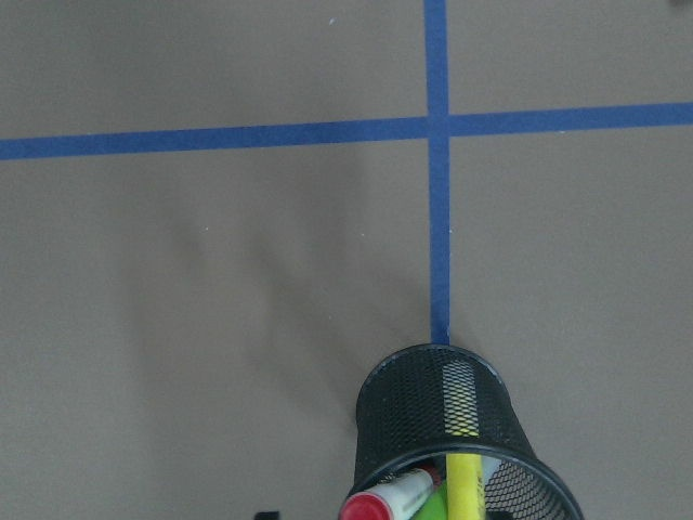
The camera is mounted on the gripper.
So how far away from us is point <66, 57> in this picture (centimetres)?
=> 24.2
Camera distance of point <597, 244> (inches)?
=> 9.7
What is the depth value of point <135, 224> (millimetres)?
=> 259
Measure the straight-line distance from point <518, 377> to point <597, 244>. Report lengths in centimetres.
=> 7.9
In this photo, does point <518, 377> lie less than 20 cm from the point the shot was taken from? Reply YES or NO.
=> NO
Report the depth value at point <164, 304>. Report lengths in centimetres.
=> 26.8
